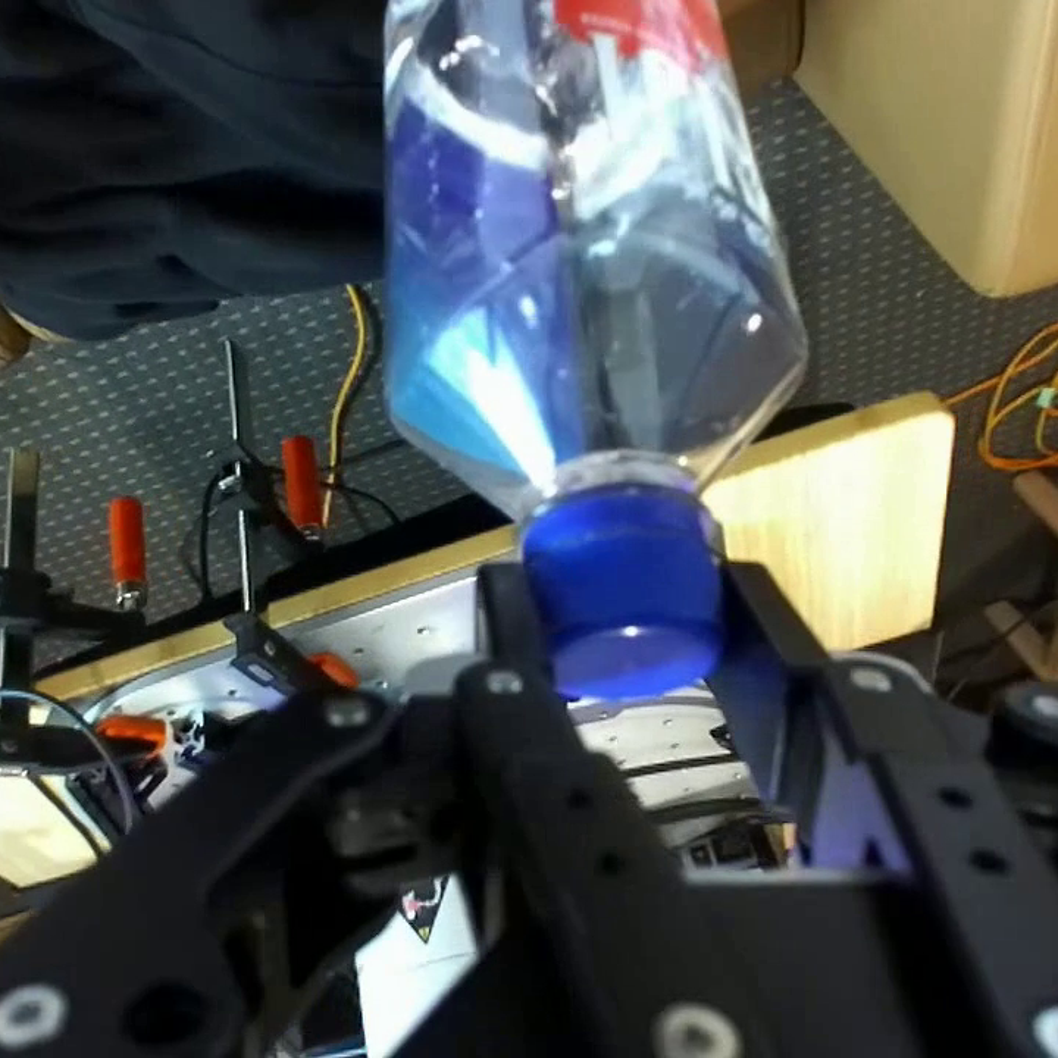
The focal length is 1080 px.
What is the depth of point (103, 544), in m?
1.633
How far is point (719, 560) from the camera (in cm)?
16.2
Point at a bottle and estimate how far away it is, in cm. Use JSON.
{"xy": [591, 279], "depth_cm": 16.6}
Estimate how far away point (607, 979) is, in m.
0.074
